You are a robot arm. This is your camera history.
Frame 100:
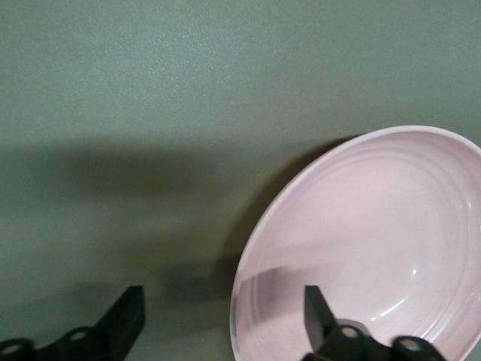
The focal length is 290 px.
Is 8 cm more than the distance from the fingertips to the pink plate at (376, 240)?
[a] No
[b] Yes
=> [a]
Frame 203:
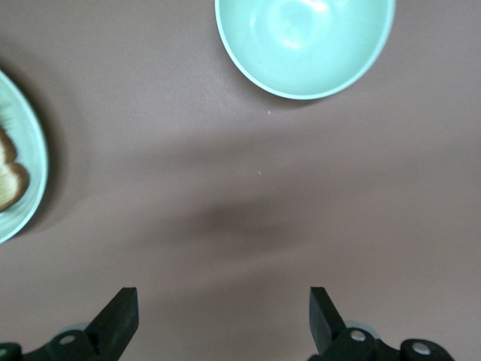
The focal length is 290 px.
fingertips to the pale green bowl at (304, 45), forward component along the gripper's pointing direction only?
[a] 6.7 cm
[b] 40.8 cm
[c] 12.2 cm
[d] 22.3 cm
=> [c]
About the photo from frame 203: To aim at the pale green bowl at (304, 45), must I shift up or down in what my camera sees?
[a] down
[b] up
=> [b]
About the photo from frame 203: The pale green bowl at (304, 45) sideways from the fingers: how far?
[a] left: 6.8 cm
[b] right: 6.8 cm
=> [b]
